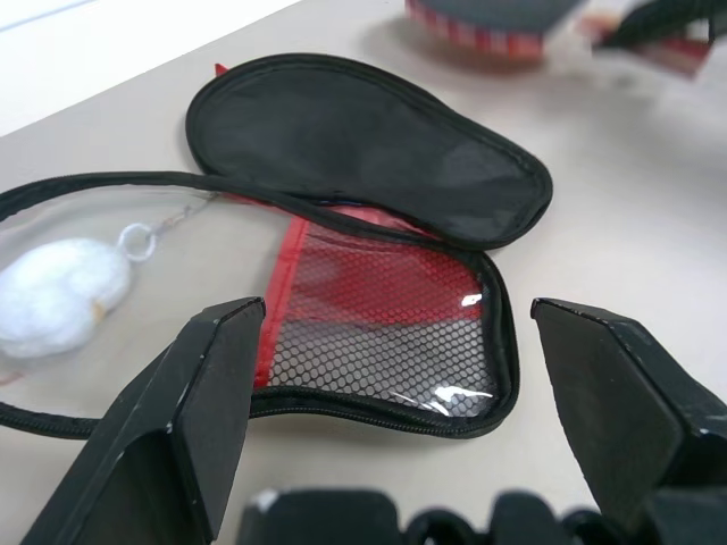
Q1. Along the viewing direction, how far away is the point at (x=352, y=253) (inches)?
A1. 8.6

Q2. please estimate depth for the point at (x=482, y=330)
Give it in inches.
A2. 7.8

Q3. Distance from camera: which is greater, the point at (x=461, y=207) or the point at (x=598, y=352)?
A3. point at (x=461, y=207)

Q4. From where the camera is, is the point at (x=320, y=261) the more distant one compared to the point at (x=224, y=439)? True or false?
A4. True.

